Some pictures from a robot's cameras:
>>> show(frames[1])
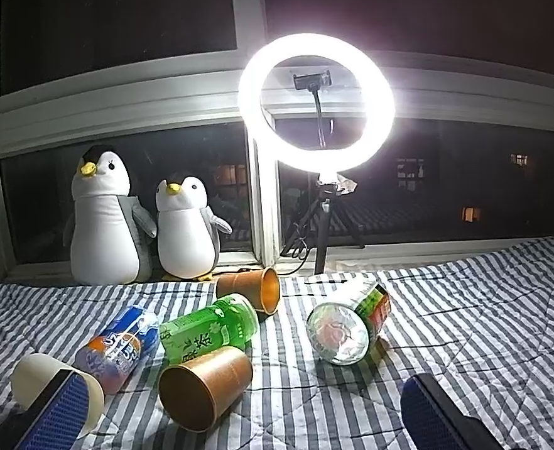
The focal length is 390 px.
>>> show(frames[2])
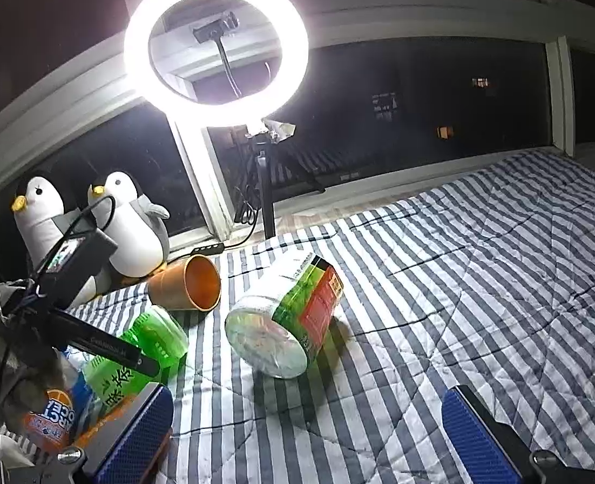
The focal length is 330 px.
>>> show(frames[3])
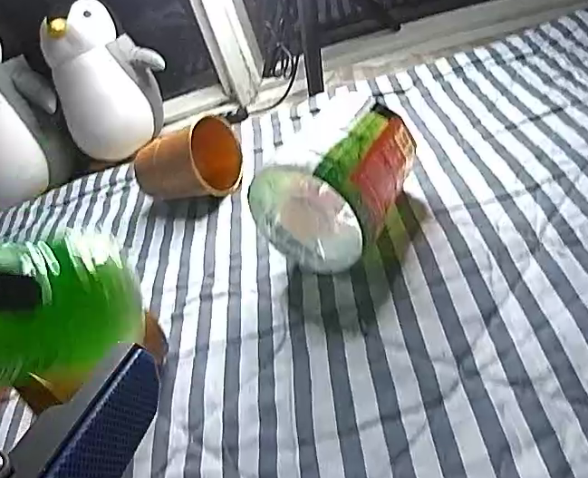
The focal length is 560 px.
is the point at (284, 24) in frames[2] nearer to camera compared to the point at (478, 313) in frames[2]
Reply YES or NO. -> NO
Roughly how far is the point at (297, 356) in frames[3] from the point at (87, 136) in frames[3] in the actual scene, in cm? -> 46.8
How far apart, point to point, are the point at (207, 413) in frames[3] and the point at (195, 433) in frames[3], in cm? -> 1.5
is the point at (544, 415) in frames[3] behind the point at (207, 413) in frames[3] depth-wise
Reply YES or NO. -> NO
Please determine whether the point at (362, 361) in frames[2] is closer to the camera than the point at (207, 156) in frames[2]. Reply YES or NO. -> YES
